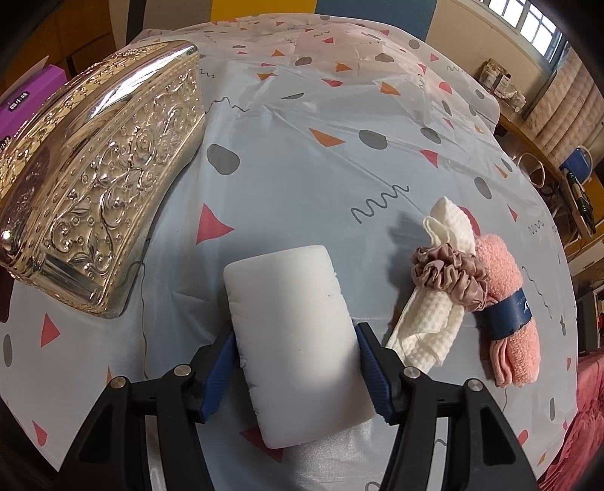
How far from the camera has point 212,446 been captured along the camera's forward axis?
0.089m

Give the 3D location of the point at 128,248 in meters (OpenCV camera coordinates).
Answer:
(-0.094, -0.009, 0.106)

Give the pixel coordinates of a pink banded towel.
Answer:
(507, 313)

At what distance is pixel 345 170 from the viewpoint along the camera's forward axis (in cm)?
17.7

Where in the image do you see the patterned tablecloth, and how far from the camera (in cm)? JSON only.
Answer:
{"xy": [321, 170], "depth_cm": 17.4}

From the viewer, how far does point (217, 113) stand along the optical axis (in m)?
0.177

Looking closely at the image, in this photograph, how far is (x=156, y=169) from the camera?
0.366 feet

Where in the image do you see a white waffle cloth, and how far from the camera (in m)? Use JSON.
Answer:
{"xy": [433, 324], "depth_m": 0.109}

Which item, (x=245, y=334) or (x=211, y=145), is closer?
(x=245, y=334)

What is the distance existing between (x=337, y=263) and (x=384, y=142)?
0.152 metres

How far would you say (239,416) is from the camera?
100mm

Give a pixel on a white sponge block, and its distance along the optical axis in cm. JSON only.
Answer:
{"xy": [290, 332], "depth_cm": 9.8}

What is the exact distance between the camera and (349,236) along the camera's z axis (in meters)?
0.152

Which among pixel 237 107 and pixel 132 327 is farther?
pixel 237 107

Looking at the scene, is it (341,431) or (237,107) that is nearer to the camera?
(341,431)

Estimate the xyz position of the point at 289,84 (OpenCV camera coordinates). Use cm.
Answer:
(-0.9, -22.5, 22.7)

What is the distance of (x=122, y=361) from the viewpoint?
3.93 inches

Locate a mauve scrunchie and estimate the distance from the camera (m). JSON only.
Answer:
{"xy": [447, 275], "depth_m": 0.105}

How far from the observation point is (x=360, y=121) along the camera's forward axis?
21.1cm

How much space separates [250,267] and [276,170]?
93 millimetres

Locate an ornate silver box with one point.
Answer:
(98, 181)

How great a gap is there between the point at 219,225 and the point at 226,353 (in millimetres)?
82

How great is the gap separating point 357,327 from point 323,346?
24 millimetres
